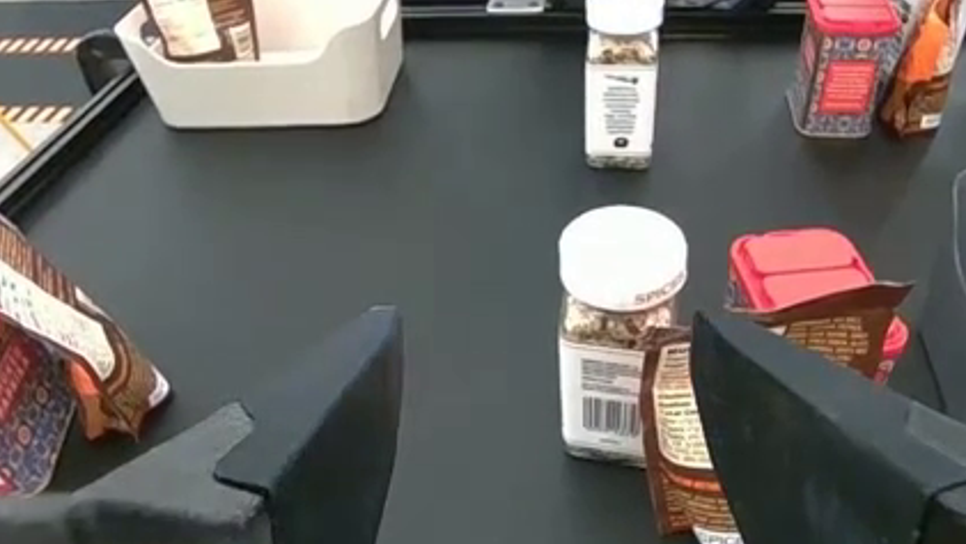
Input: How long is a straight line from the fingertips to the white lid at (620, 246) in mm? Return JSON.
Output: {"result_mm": 162}
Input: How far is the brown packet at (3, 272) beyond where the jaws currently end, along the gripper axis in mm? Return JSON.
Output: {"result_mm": 178}
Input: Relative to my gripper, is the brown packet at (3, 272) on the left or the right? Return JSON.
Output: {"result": "left"}
